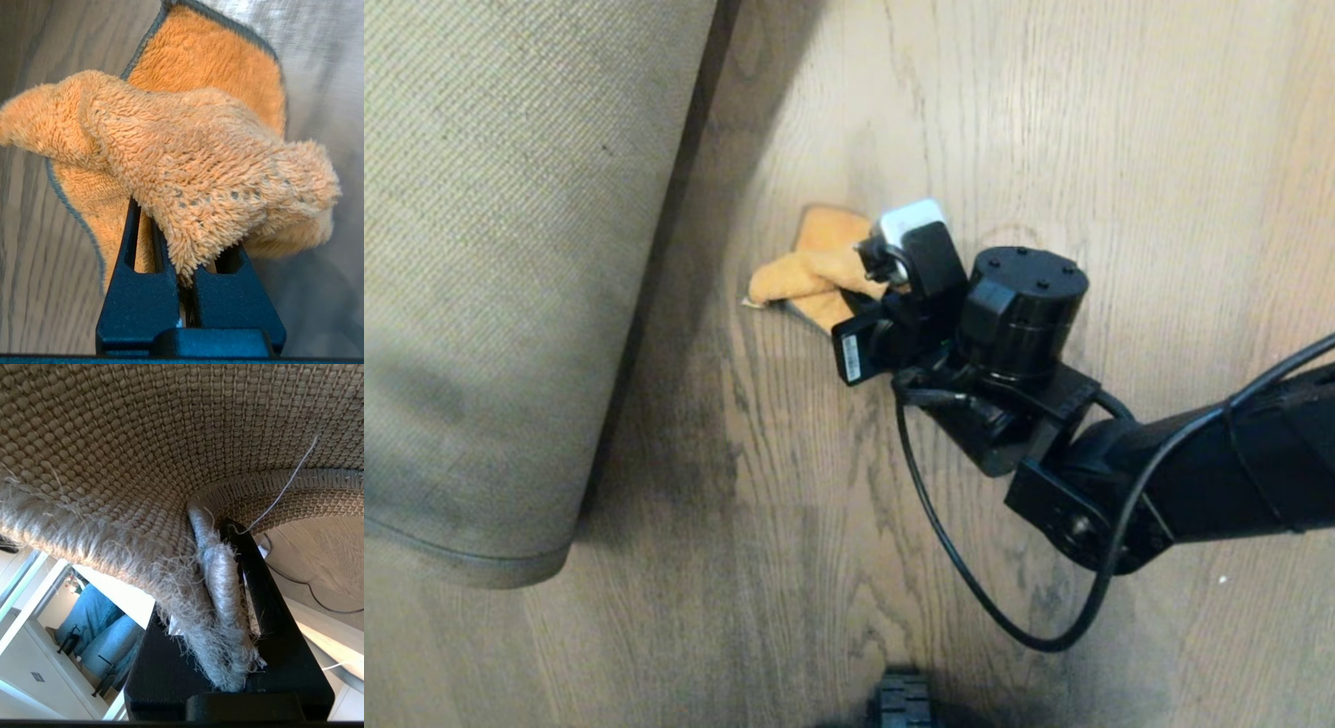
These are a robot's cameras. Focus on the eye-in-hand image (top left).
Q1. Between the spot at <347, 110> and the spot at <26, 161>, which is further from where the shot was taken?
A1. the spot at <26, 161>

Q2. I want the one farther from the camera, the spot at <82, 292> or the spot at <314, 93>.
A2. the spot at <82, 292>

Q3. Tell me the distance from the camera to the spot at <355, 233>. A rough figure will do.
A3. ~12 centimeters

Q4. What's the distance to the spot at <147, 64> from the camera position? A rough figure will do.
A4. ~13 centimeters

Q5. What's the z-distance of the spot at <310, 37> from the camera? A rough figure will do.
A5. ~12 centimeters

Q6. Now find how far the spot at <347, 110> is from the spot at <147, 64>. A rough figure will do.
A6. ~8 centimeters

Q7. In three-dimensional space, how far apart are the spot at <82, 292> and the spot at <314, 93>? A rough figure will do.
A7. ~14 centimeters

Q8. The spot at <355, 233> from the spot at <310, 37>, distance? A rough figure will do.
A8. ~7 centimeters

